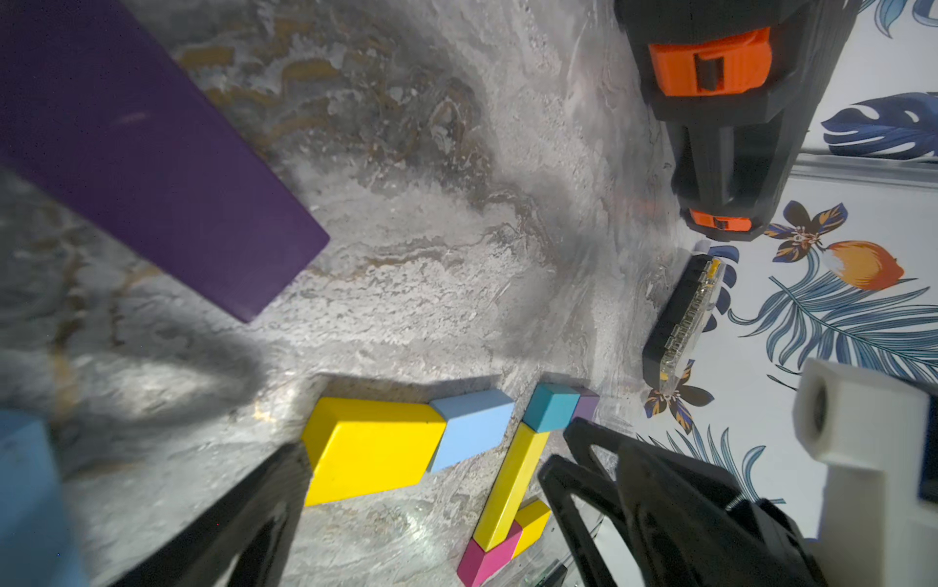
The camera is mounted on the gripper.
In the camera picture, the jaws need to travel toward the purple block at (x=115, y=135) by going up.
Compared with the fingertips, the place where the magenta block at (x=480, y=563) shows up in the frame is lower.
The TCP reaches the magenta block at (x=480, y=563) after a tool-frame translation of 14 mm to the right, 193 mm down and 63 mm forward.
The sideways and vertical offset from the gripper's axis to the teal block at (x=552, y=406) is 67 mm to the right and 100 mm down.
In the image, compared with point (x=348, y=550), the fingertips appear higher.
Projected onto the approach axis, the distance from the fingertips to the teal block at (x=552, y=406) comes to 114 mm.
